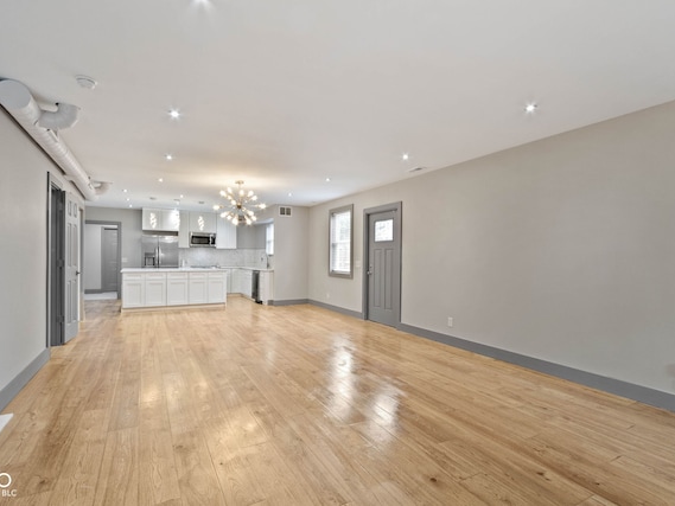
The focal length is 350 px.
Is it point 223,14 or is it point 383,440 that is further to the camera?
point 383,440

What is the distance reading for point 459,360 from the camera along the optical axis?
4449mm

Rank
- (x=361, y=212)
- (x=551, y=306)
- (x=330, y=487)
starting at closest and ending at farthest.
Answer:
(x=330, y=487) → (x=551, y=306) → (x=361, y=212)

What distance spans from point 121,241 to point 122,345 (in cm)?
623

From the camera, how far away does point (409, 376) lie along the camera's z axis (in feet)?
12.6

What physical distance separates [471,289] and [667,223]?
2247 millimetres

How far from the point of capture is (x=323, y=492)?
1.92m

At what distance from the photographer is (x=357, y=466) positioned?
7.08 ft

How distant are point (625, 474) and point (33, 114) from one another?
5104 millimetres

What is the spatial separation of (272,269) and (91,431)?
6.63m

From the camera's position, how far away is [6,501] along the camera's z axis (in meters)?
1.84

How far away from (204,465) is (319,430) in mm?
804

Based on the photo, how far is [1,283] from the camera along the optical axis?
3040 mm

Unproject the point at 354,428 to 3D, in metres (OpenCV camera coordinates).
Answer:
(0.13, 1.31, 2.63)

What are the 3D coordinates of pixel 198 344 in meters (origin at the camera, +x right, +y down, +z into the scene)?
(-2.00, 1.32, 5.13)

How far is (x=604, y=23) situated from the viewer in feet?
6.76

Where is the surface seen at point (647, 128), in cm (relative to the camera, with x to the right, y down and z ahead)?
(285, -114, 322)

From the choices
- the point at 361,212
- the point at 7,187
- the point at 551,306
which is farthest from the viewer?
the point at 361,212

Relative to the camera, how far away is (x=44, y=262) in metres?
4.27

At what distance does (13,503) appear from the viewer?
1.83 meters

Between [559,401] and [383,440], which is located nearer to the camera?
[383,440]

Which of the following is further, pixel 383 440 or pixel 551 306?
pixel 551 306

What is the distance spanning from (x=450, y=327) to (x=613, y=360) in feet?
6.92
